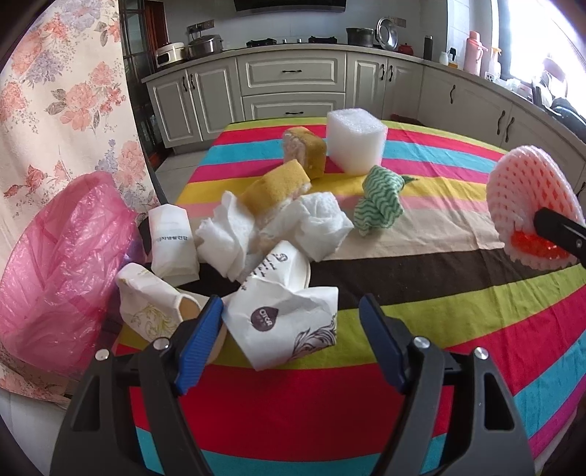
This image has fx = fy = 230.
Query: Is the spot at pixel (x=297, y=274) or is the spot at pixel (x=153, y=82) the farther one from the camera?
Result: spot at pixel (x=153, y=82)
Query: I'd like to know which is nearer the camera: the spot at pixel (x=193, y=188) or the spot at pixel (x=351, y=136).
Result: spot at pixel (x=351, y=136)
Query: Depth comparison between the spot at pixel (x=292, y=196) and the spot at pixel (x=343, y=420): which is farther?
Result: spot at pixel (x=292, y=196)
